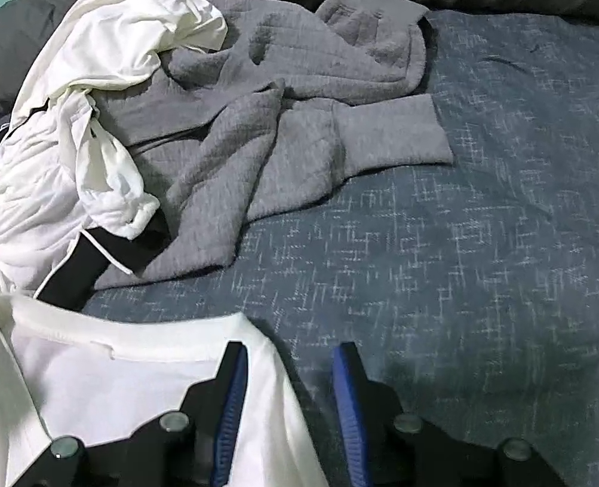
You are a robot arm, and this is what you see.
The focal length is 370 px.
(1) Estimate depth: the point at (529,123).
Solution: 23.1 cm.
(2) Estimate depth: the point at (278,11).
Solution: 28.9 cm.
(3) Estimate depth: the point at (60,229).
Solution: 24.3 cm.
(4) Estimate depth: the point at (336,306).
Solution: 19.1 cm.
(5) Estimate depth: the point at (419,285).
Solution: 18.6 cm.
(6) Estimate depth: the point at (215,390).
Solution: 8.4 cm.
